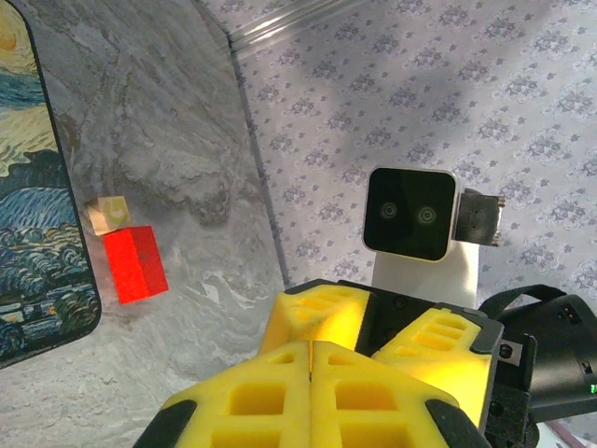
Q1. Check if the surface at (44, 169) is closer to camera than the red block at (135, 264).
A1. yes

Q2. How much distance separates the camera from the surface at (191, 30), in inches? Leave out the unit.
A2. 23.1

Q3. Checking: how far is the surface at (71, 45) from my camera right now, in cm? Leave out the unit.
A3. 33.3

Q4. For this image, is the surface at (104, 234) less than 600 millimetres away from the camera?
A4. yes

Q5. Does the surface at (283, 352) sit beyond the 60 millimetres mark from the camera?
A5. yes

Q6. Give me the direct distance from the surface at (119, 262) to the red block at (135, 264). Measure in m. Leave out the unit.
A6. 0.016

